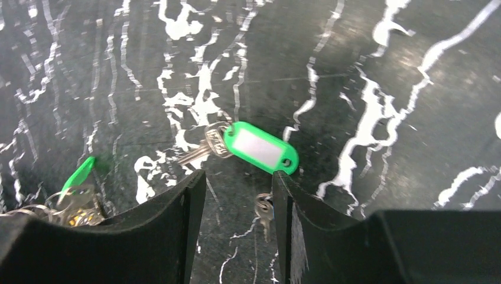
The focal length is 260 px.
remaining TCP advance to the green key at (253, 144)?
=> 2.0 cm
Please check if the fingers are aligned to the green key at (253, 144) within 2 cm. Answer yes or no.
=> Yes
